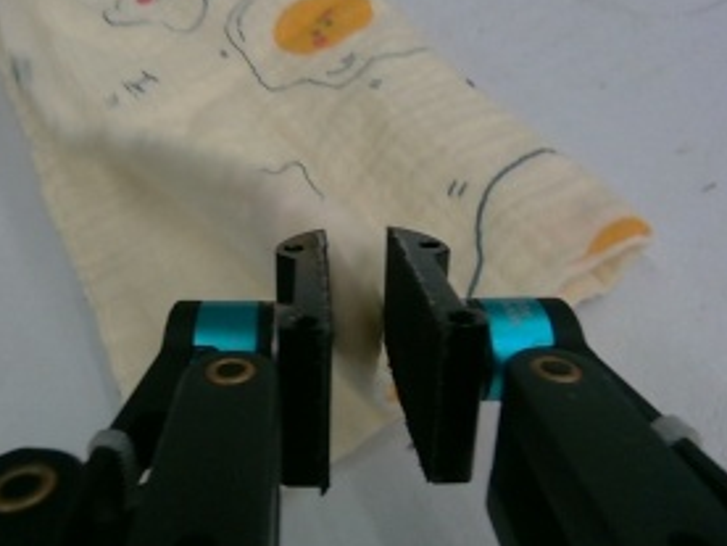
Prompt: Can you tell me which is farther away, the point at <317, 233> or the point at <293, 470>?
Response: the point at <317, 233>

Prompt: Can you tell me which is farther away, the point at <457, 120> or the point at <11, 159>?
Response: the point at <11, 159>

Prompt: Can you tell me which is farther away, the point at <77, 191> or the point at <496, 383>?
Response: the point at <77, 191>

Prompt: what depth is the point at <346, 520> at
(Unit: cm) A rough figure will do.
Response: about 13 centimeters

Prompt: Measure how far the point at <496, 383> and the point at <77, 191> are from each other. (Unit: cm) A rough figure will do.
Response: about 17 centimeters

